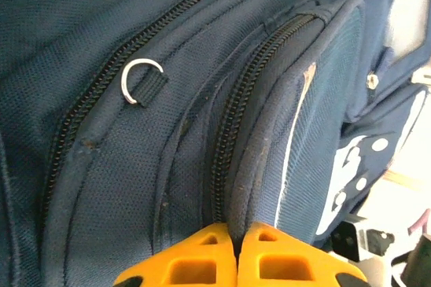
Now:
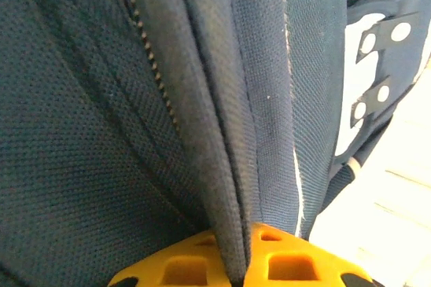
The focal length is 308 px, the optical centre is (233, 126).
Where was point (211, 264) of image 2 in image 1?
on the gripper
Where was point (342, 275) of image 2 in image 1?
on the gripper
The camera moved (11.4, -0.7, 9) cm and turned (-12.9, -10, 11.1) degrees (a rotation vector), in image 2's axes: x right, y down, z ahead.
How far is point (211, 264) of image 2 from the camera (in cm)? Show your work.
Match in image 1: it moves with the camera, so can't triangulate
Estimated depth ≈ 6.9 cm
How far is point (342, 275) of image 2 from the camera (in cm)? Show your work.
Match in image 1: it moves with the camera, so can't triangulate
Estimated depth ≈ 6.2 cm
